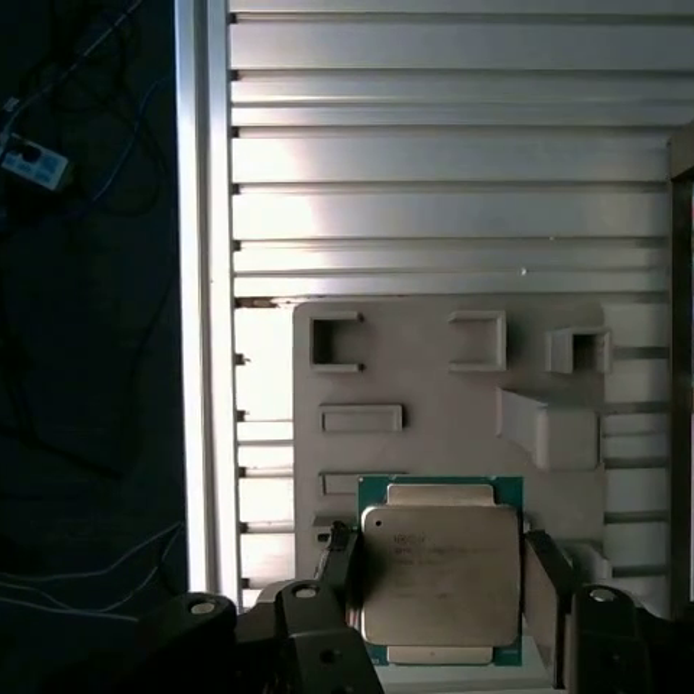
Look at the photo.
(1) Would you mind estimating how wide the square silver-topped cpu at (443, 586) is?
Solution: 3.9 cm
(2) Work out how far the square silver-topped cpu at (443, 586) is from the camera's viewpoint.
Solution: 14.9 cm
